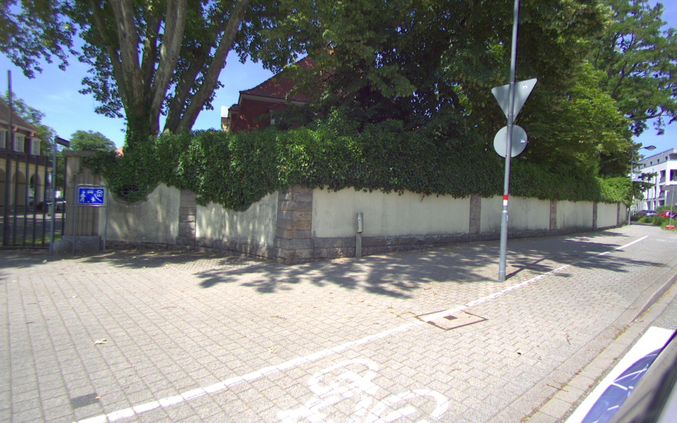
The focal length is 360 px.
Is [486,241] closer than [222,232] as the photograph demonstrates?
No

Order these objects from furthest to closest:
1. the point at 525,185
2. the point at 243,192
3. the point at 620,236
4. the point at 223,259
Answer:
the point at 620,236 > the point at 525,185 > the point at 243,192 > the point at 223,259

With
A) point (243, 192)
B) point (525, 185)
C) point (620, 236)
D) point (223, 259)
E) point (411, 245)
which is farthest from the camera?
point (620, 236)

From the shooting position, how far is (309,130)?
28.8 ft

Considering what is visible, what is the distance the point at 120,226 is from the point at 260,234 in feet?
16.2

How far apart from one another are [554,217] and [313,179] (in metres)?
12.0

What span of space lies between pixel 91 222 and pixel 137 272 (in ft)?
16.3

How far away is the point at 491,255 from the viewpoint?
929 cm

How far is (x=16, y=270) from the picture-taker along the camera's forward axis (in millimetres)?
7326

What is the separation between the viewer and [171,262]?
8310 mm

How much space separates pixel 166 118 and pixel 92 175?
4595 millimetres

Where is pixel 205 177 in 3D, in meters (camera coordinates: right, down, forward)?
(-3.76, -0.92, 10.07)

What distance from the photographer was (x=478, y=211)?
468 inches

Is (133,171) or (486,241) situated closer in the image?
(133,171)

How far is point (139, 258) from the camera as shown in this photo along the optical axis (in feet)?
29.3

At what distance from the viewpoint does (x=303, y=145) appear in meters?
8.11

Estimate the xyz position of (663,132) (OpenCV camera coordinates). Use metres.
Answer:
(26.01, -6.13, 29.19)

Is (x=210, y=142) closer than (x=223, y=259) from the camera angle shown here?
No

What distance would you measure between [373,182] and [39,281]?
23.4 ft

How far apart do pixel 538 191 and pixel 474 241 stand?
433 cm

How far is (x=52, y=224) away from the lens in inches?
380

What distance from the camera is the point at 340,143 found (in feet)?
28.4

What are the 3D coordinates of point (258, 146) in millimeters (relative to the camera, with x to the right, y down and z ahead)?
(-1981, -1540, 8853)
